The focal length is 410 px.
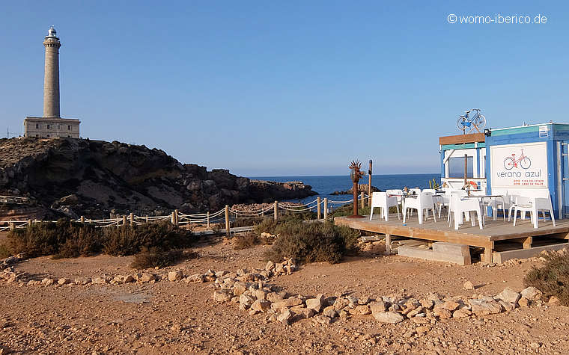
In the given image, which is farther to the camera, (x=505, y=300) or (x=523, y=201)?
(x=523, y=201)

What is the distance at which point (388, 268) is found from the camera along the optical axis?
25.7 ft

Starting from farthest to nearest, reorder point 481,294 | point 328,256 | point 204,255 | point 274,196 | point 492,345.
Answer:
point 274,196 → point 204,255 → point 328,256 → point 481,294 → point 492,345

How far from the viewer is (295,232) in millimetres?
9570

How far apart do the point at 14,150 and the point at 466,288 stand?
41.8m

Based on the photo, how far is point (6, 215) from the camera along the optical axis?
86.1 feet

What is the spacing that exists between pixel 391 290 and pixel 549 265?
84.0 inches

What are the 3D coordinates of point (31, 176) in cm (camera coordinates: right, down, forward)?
(-2229, -13, 3656)

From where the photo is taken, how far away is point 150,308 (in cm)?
594

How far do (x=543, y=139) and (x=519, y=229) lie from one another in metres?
2.56

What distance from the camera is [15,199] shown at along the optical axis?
28438 mm

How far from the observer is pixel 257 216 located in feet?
59.8

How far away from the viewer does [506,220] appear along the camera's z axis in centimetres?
1016

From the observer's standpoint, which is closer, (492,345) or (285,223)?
(492,345)

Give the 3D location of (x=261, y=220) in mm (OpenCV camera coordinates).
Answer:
(-938, 1783, 17016)

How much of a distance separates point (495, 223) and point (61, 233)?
11652 millimetres

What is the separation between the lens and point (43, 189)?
3672cm

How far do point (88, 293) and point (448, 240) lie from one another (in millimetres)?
6833

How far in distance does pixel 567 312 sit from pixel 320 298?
9.18 feet

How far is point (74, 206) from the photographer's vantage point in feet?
113

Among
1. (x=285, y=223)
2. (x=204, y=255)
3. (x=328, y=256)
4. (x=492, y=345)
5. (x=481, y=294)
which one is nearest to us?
(x=492, y=345)

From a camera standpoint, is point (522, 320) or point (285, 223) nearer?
point (522, 320)

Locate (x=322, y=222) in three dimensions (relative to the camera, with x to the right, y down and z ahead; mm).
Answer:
(1203, 1430, 13188)
